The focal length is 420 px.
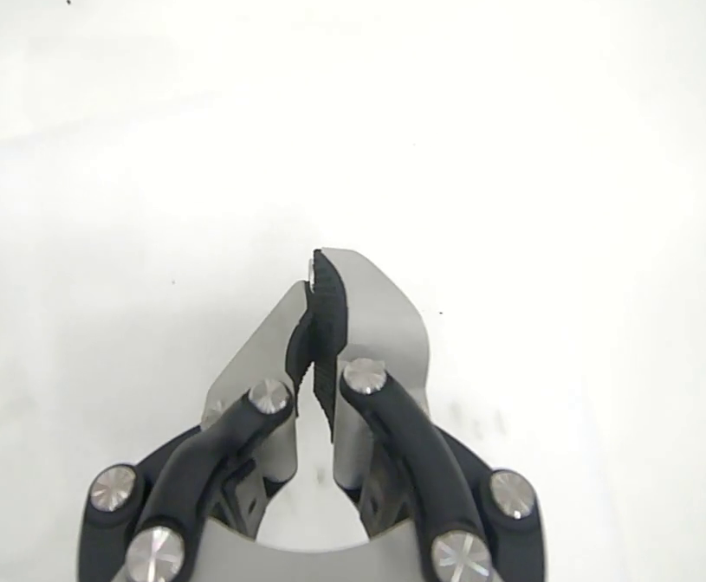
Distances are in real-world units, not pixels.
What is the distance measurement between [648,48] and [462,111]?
12.3 centimetres

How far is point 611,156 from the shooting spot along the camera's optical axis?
21.4cm

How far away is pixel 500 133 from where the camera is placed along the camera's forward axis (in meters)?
0.198

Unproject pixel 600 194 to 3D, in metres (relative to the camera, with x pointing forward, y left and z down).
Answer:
(0.209, -0.119, -0.046)

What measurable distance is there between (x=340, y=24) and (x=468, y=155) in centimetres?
8.3

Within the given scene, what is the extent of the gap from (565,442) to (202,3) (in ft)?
0.810

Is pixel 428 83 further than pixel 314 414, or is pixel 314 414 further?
pixel 428 83

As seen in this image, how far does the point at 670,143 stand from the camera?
225 mm

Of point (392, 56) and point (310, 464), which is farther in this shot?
point (392, 56)

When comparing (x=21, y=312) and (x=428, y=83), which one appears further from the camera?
(x=428, y=83)

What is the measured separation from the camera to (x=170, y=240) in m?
0.154

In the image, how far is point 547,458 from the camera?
7.36 inches

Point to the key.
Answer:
(310, 268)

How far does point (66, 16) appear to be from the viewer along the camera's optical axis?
15.1 cm

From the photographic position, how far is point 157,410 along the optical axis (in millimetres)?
146

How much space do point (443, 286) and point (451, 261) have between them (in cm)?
1.1

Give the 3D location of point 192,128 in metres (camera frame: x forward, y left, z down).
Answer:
(0.161, 0.064, -0.067)

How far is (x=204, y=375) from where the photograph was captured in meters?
0.152
